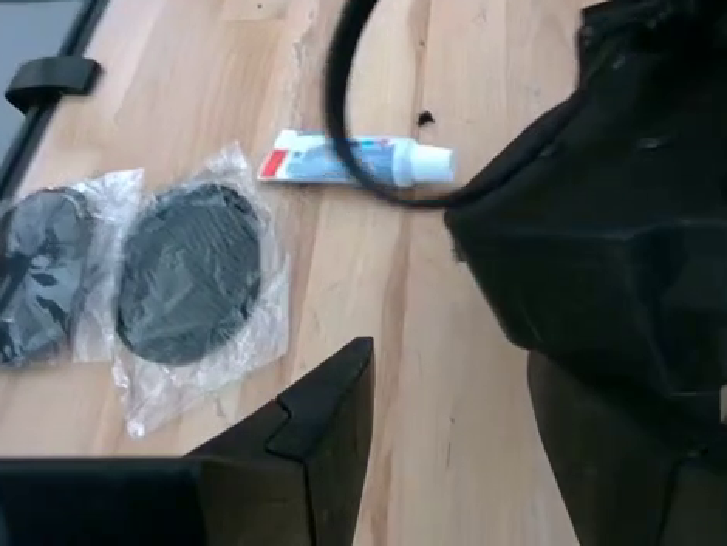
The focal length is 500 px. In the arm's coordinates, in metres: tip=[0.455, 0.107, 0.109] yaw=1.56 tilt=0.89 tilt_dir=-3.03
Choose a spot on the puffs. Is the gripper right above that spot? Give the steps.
Puffs: pixel (19, 276)
Where the gripper would land: (471, 446)
Gap right in the picture ≈ -0.214 m
Gap up in the picture ≈ 0.080 m
Picture right, in the arm's axes = (cos(yaw), sin(yaw)) = (cos(1.56), sin(1.56)) = (0.011, 1.000)
Picture up, in the arm's axes = (-sin(yaw), cos(yaw)) = (-1.000, 0.011)
Move = gap right × picture right + gap up × picture up = -0.214 × (0.011, 1.000) + 0.080 × (-1.000, 0.011) = (-0.082, -0.213) m
New position = tip + move = (0.455, 0.107) + (-0.082, -0.213) = (0.373, -0.106) m
Length of the move = √((-0.082)² + (-0.213)²) = 0.228 m
Lined up (within 0.02 m)? 0.228 ≥ 0.02, so no
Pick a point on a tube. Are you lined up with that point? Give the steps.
Tube: pixel (387, 160)
Where the gripper would land: (471, 446)
Gap right in the picture ≈ -0.031 m
Gap up in the picture ≈ 0.127 m
Picture right, in the arm's axes = (cos(yaw), sin(yaw)) = (cos(1.56), sin(1.56)) = (0.011, 1.000)
Picture up, in the arm's axes = (-sin(yaw), cos(yaw)) = (-1.000, 0.011)
Move = gap right × picture right + gap up × picture up = -0.031 × (0.011, 1.000) + 0.127 × (-1.000, 0.011) = (-0.127, -0.030) m
New position = tip + move = (0.455, 0.107) + (-0.127, -0.030) = (0.328, 0.077) m
Length of the move = √((-0.127)² + (-0.030)²) = 0.130 m
Lined up (within 0.02 m)? 0.130 ≥ 0.02, so no
